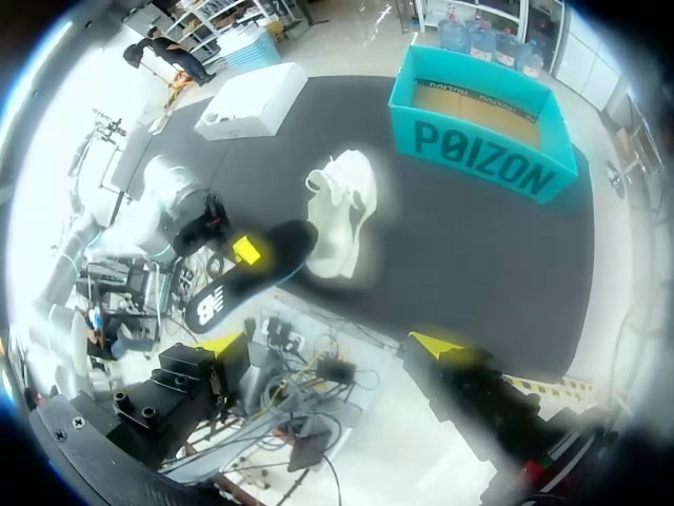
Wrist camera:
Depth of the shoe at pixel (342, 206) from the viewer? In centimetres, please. It's 38.3 centimetres away.
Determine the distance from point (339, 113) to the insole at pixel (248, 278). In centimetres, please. Just about 52.6 centimetres.
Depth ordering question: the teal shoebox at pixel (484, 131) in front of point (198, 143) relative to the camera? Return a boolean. true
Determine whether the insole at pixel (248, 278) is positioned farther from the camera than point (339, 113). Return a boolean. false
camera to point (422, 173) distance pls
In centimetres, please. Point (422, 173) sits about 44.4 centimetres away.
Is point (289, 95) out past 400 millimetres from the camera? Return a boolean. true
